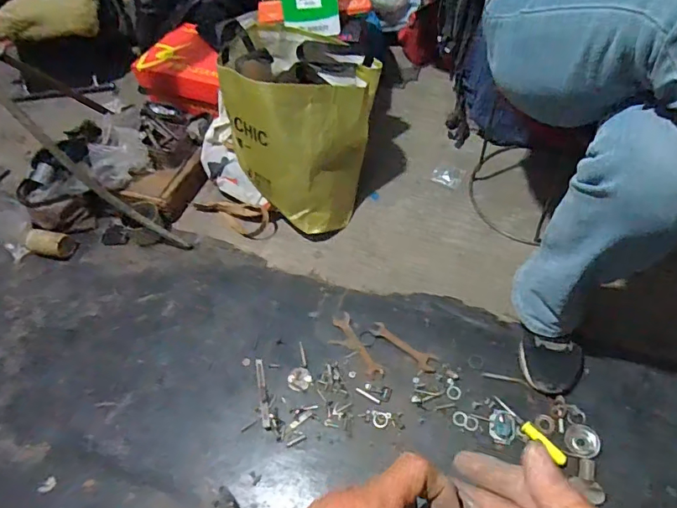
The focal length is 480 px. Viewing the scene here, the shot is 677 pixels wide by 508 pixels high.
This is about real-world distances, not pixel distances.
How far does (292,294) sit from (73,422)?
389mm

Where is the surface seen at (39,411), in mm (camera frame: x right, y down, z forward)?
(-464, 244, 755)

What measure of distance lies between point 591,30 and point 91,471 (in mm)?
825

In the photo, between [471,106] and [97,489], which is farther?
[471,106]

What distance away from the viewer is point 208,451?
701 millimetres

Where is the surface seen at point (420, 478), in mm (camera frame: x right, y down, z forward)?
(47, 129, 273)

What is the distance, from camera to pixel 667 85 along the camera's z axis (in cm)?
41.0

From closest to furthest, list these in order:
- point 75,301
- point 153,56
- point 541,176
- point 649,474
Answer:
point 649,474, point 75,301, point 541,176, point 153,56

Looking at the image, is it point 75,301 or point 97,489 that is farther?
point 75,301

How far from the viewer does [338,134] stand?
843mm

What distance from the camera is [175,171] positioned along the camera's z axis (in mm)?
963

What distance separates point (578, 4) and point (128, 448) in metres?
0.796

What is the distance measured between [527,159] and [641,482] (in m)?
0.604

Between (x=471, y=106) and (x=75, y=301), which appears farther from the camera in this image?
(x=471, y=106)

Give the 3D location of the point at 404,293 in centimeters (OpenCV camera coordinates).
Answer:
(12.0, 7.3, 87.0)

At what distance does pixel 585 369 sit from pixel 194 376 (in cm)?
61.6

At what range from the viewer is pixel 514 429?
691mm

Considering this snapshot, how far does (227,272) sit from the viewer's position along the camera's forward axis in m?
0.905

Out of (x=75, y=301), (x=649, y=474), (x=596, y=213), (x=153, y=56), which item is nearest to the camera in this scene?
(x=596, y=213)

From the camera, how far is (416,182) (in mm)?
1002

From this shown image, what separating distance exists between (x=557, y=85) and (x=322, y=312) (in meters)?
0.486

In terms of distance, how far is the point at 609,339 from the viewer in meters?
0.752

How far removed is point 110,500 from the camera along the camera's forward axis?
0.673m
